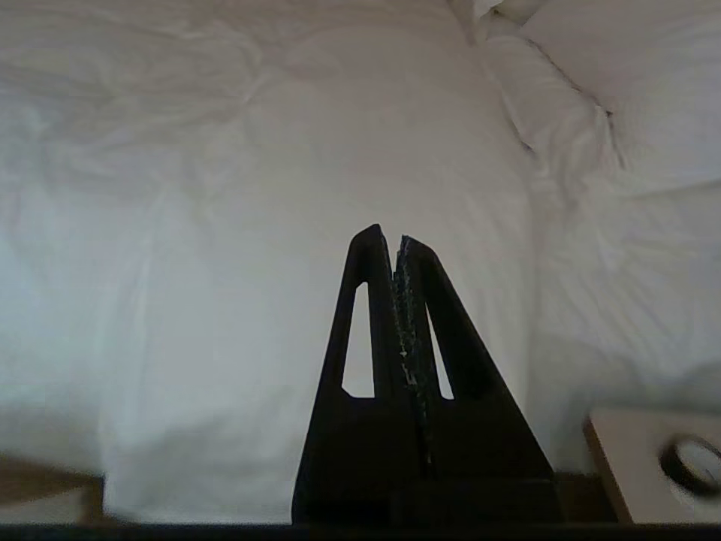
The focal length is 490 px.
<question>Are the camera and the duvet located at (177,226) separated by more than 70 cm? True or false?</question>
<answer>False</answer>
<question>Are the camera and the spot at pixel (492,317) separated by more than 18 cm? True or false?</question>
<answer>True</answer>
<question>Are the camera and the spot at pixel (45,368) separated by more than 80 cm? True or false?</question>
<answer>False</answer>
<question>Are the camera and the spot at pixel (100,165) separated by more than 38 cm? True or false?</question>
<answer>True</answer>
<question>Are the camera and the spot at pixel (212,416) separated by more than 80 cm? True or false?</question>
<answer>False</answer>
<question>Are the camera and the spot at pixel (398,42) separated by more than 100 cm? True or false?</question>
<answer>False</answer>
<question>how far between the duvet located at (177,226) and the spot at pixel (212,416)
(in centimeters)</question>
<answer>~17.6 cm</answer>
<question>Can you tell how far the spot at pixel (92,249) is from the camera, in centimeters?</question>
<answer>~44.6 cm</answer>
